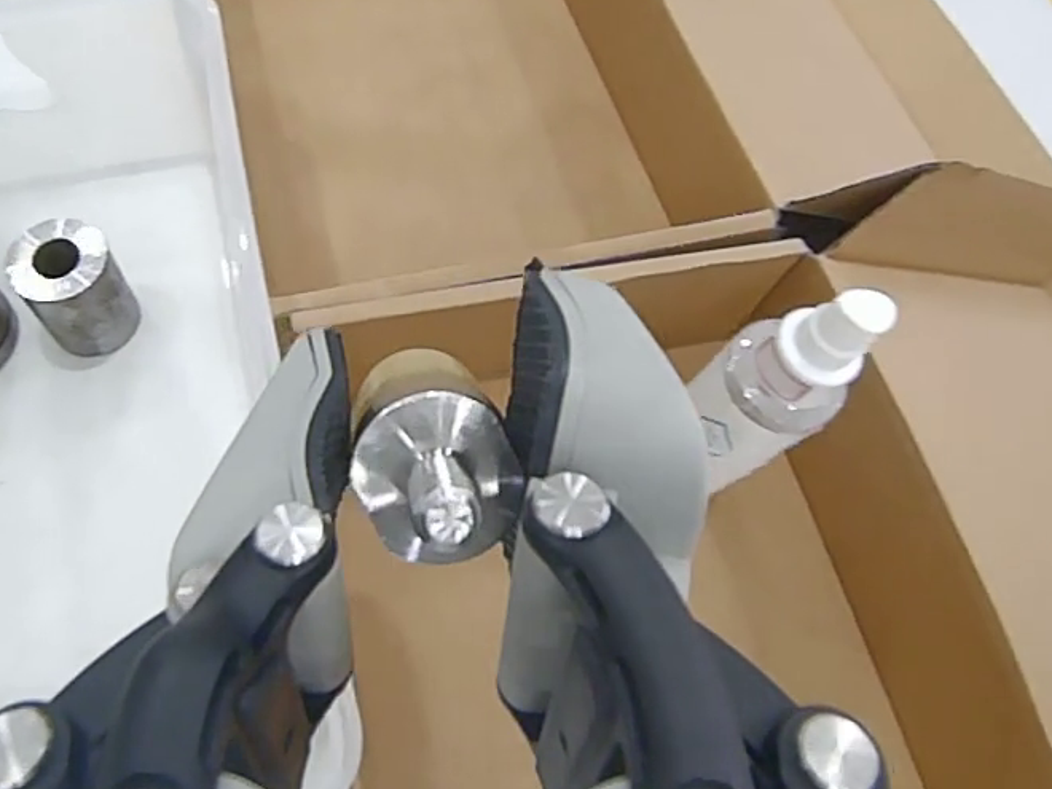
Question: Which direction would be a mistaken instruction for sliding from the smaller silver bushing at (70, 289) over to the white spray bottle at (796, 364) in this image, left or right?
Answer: left

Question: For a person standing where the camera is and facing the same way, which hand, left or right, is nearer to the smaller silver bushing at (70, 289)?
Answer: left

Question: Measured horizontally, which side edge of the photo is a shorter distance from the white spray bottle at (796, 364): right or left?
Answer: right

